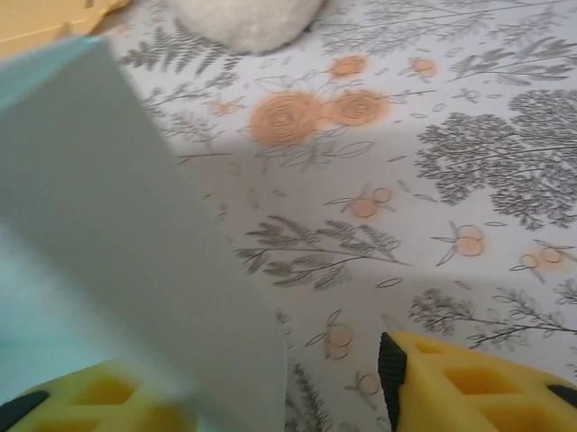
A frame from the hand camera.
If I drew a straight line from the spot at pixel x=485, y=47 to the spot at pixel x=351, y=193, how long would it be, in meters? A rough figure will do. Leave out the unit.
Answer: 0.13
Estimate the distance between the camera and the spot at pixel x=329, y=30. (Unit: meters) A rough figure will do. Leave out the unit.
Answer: 0.25
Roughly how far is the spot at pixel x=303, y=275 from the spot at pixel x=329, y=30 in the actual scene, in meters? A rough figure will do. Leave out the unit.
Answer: 0.18
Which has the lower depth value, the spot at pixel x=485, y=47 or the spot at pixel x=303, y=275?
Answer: spot at pixel x=303, y=275
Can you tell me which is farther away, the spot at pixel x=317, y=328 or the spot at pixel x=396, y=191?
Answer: spot at pixel x=396, y=191
